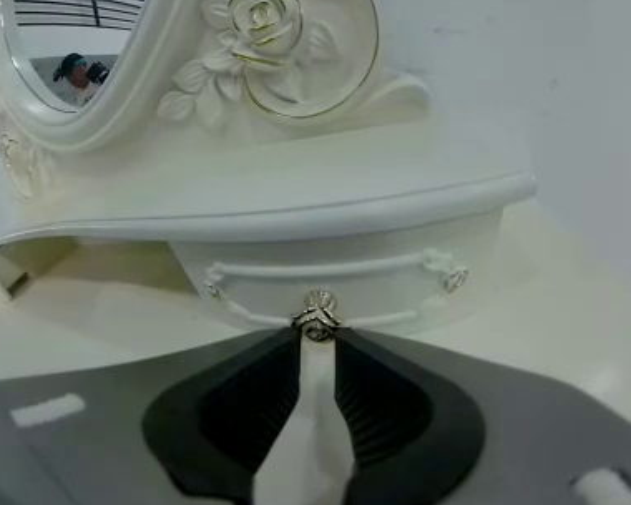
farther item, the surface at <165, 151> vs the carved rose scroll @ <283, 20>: The surface at <165, 151>
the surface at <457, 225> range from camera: 11 cm
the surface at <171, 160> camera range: 23 cm
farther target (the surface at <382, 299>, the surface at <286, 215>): The surface at <382, 299>
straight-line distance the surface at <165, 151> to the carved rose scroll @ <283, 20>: 18 cm
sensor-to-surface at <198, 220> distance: 11 cm
